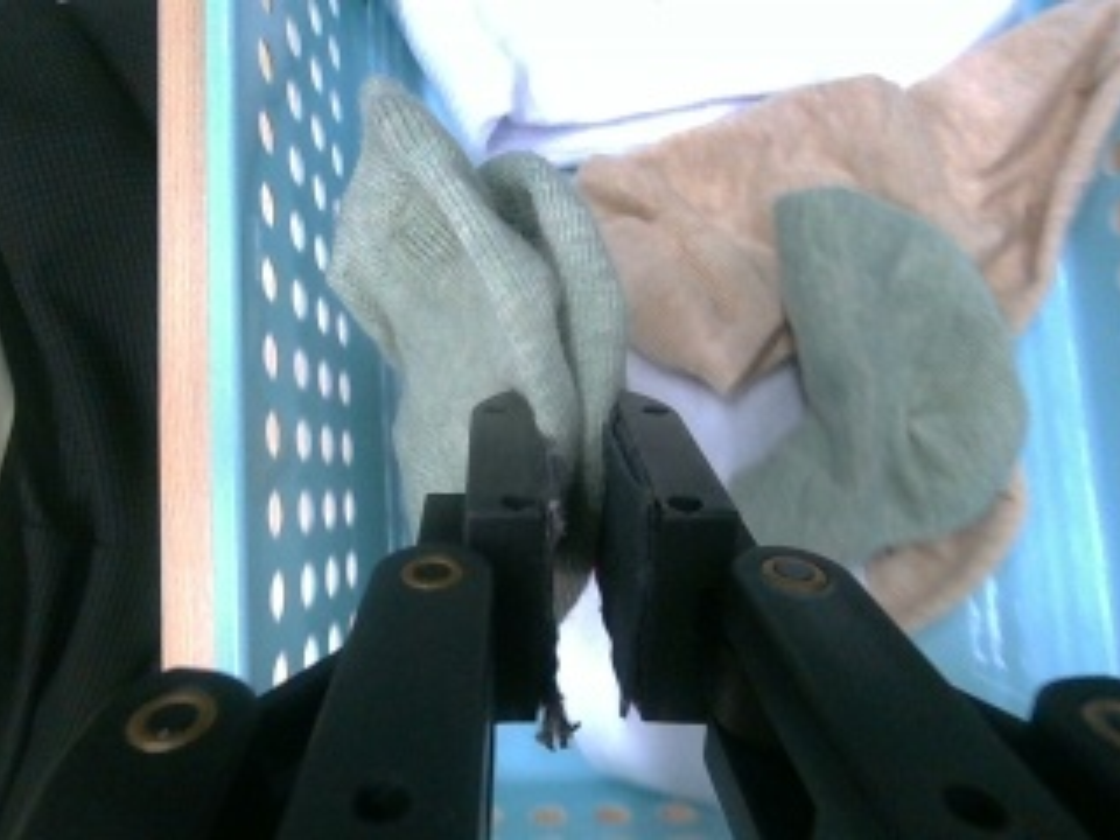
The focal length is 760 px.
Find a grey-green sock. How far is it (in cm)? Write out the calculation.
Location: (918, 337)
Edges: (862, 558), (916, 223)
Apparent size = √((916 - 862)² + (558 - 223)²) = 339 px
Actual size ≈ 7.5 cm
Depth = focal length × actual size / apparent size = 760 × 7.5 / 339 = 16.8 cm
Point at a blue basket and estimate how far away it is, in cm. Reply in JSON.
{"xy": [1107, 596], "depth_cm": 19.2}
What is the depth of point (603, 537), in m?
0.102
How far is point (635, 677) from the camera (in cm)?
8.2
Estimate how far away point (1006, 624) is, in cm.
19.5
